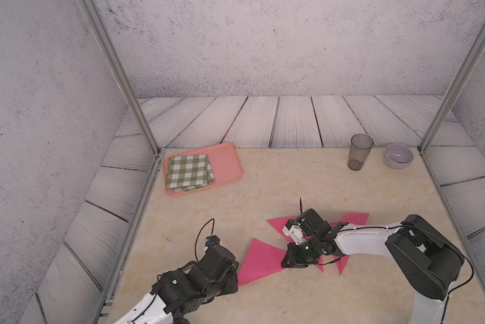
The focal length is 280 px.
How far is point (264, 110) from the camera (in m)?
1.135
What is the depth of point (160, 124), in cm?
118.1
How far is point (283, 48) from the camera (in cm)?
94.9
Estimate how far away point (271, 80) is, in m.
1.035
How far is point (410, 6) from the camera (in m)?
0.854
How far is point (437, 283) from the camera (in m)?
0.478
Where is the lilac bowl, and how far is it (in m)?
(397, 155), 1.165 m
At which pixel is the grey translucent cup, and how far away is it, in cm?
(360, 147), 107.0 cm
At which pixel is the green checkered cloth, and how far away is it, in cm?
(184, 173), 113.9 cm
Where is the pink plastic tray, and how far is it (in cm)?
(225, 159), 120.6 cm
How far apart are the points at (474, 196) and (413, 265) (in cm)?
65.6
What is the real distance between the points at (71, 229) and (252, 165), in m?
0.644
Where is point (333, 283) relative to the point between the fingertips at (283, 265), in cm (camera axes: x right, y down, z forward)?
15.1, 4.2, -3.4
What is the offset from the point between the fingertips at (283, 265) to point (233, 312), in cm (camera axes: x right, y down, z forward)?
-14.7, 10.5, -8.5
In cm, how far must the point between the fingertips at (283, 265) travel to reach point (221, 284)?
27.5
